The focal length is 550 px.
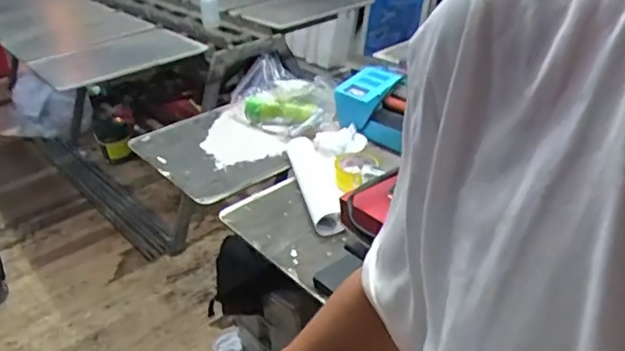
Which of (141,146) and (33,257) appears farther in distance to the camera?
(33,257)

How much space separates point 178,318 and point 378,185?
4.695 feet

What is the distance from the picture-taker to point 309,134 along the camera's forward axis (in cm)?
130.5

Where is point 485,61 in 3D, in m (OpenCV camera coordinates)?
(0.077, -0.051, 0.244)

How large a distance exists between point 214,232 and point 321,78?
126.8 cm

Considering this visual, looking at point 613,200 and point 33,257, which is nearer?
point 613,200

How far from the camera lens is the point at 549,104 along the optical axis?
216 mm

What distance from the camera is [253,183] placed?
47.60 inches

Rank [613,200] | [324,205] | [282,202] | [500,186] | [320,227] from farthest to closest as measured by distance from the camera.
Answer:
[324,205] > [282,202] > [320,227] > [500,186] > [613,200]

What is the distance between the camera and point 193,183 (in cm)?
119.5

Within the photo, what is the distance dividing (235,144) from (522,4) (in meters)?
1.128

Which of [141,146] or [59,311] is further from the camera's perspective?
[59,311]

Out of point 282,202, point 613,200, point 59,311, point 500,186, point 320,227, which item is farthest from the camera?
point 59,311

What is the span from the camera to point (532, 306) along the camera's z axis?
0.208 metres

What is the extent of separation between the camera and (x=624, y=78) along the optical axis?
0.190m

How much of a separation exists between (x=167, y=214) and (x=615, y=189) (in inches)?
91.92

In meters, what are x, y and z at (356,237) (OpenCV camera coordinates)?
(0.063, 0.090, 0.793)

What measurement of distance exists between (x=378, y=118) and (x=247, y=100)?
374 mm

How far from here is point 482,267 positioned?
0.765ft

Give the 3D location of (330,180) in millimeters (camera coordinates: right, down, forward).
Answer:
(44, 14, 1354)

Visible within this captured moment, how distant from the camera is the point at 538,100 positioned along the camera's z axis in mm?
221

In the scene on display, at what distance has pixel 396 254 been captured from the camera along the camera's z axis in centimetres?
40.8

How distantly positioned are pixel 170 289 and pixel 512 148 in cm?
199.3
